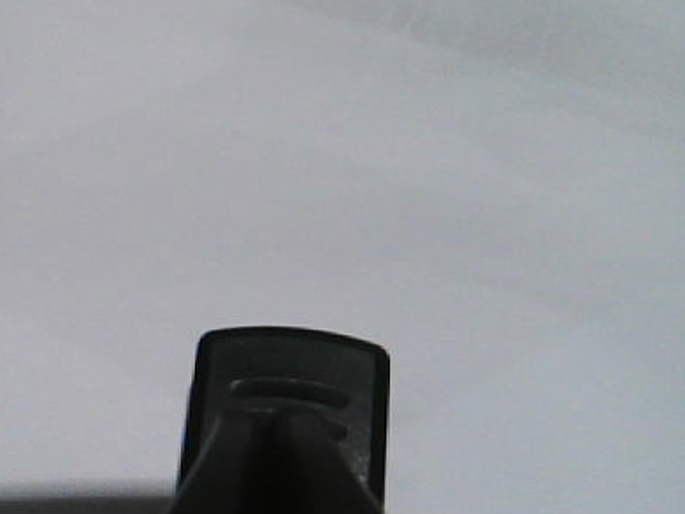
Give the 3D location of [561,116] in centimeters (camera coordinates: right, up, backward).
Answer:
(5.4, 3.5, -22.4)

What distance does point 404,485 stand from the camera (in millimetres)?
188

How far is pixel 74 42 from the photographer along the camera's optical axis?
9.04 inches

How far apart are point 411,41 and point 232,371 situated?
110 millimetres

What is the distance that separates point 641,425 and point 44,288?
0.454ft

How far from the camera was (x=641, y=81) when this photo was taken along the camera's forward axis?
0.23 metres

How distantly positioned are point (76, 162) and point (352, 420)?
0.337 ft

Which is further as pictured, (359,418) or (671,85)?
(671,85)

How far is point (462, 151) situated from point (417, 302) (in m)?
0.04

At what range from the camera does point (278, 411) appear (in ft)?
0.41

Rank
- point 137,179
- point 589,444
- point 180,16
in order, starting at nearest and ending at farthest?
point 589,444
point 137,179
point 180,16

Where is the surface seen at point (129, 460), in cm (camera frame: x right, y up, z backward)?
(-4.7, -4.5, -18.7)

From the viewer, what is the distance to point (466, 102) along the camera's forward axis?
0.739 ft

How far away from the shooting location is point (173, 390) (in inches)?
7.61

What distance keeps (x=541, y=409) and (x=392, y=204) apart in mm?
59

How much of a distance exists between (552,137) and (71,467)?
0.14 metres

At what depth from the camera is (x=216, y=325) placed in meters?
0.20

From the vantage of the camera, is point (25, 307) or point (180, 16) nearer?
point (25, 307)

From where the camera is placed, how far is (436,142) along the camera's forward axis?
22.0 centimetres

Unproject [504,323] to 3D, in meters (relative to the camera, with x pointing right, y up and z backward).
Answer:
(0.037, -0.015, -0.203)

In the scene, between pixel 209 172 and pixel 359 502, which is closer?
pixel 359 502

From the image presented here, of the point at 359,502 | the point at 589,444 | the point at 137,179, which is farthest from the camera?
the point at 137,179

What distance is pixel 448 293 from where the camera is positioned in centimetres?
20.5
